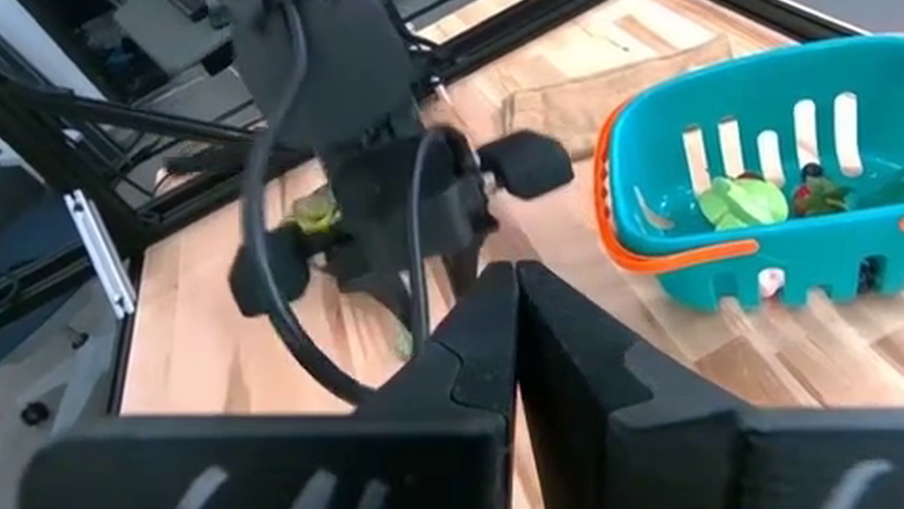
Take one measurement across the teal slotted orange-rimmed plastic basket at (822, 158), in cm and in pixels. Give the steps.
Actual size ≈ 17.1 cm
Endpoints: (807, 45), (841, 300)
Apparent size = √((841 - 807)² + (300 - 45)²) = 257 px
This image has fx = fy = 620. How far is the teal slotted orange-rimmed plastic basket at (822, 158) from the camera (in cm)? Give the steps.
Distance from the camera = focal length · actual size / apparent size = 620 · 17.1 / 257 = 41.3 cm
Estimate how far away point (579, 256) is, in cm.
49.5
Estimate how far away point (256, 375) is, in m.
0.534
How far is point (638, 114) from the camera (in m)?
0.453
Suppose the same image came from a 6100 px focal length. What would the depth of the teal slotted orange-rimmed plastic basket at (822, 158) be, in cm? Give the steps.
Distance from the camera = focal length · actual size / apparent size = 6100 · 17.1 / 257 = 405.9 cm
